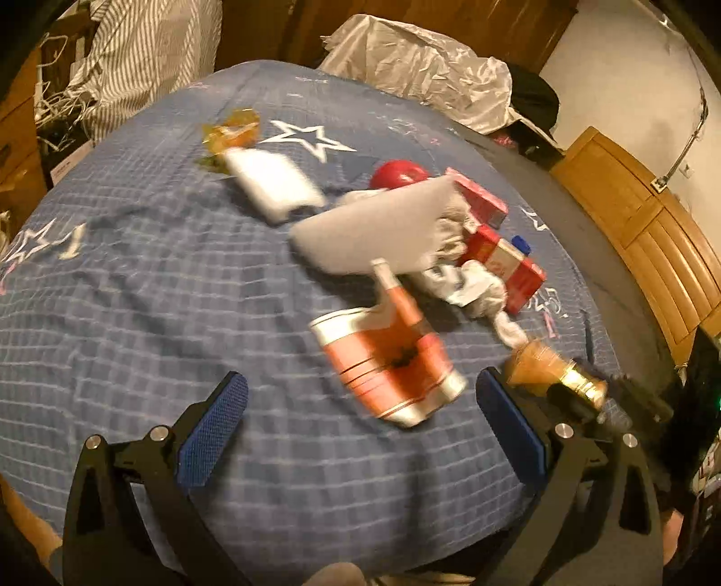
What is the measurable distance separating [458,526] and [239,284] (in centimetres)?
22.3

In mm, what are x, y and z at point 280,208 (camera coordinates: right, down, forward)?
(-68, -75, 209)

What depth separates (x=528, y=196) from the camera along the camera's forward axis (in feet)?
2.30

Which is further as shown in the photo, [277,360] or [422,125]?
[422,125]

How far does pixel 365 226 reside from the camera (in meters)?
0.18

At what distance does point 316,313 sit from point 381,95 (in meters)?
1.01

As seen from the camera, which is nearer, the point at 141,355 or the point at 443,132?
the point at 141,355

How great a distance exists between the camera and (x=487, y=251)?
0.25 m

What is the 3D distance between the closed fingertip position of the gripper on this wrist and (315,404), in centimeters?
4.4

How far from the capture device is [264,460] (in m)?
0.12

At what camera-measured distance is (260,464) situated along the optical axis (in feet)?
0.39

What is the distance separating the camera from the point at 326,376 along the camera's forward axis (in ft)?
0.55

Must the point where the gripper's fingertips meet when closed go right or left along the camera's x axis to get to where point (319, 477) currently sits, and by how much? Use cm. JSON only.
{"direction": "left", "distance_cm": 2.4}

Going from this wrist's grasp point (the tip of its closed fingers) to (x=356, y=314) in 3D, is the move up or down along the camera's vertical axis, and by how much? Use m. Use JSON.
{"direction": "up", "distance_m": 0.026}

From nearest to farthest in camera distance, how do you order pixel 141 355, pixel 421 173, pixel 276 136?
pixel 141 355 → pixel 421 173 → pixel 276 136

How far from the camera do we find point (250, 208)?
8.66 inches

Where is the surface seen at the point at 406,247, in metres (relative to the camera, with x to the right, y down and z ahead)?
(0.028, -0.034, 0.176)

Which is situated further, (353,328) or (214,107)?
(214,107)

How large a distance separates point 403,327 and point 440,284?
0.06 meters

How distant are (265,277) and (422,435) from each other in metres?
0.15

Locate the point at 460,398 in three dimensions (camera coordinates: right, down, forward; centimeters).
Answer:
(7.3, 7.3, 18.8)

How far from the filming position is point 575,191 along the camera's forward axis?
3.946 ft

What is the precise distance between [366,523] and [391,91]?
5.347 ft

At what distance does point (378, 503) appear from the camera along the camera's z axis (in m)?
0.13

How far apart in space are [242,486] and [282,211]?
19.7cm

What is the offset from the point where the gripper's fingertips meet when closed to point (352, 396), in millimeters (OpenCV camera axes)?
(-6, 25, 33)

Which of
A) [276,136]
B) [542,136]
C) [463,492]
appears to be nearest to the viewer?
[463,492]
